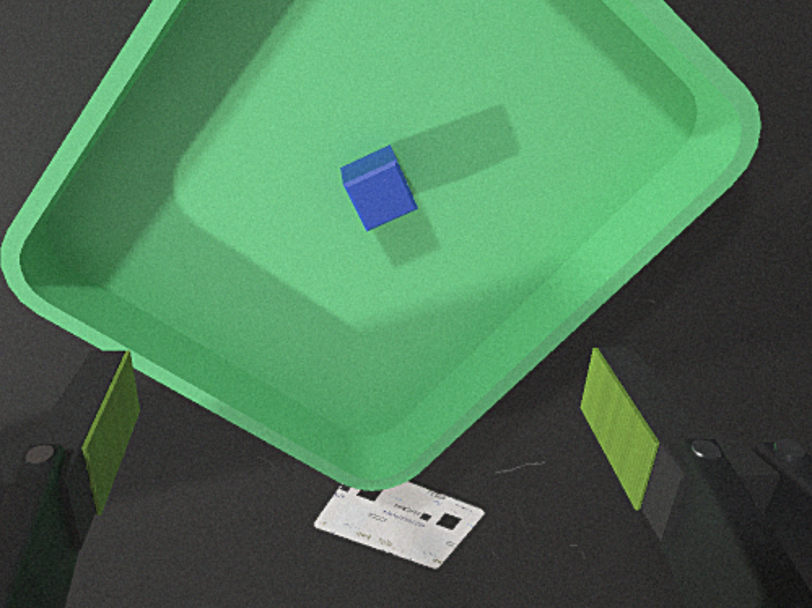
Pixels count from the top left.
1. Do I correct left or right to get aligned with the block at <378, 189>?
right
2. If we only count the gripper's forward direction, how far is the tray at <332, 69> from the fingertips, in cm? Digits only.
14.9
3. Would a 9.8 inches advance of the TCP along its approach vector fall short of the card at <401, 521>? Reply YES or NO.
NO.
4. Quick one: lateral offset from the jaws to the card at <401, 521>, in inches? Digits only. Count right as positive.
+1.4
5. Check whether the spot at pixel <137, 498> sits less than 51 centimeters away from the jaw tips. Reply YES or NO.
YES.
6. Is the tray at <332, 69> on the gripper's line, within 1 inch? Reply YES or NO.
NO.
